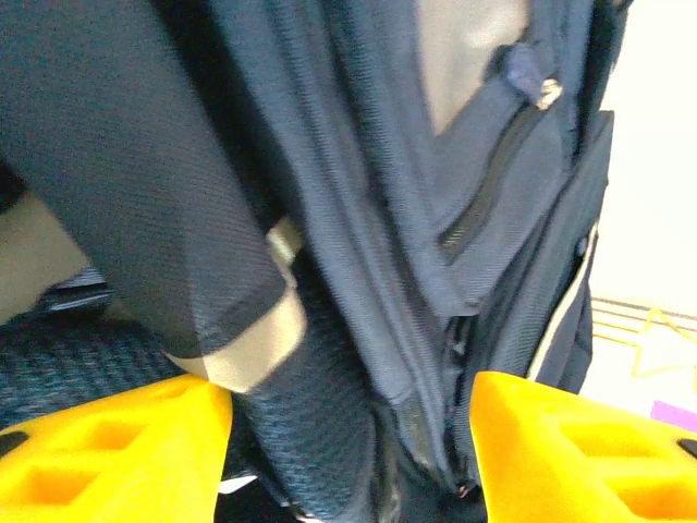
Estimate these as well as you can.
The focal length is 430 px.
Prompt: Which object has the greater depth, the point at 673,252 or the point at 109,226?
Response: The point at 673,252

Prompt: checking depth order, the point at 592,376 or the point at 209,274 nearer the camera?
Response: The point at 209,274

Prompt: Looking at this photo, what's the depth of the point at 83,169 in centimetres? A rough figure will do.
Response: 6 cm

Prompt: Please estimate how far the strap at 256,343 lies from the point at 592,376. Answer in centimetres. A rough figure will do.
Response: 61 cm

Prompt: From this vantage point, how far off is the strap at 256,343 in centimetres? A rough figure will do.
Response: 8 cm

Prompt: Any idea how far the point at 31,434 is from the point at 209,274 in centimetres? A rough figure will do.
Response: 4 cm

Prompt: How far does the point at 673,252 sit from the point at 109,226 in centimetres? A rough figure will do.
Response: 75 cm

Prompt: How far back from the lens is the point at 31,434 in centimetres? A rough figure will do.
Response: 6 cm

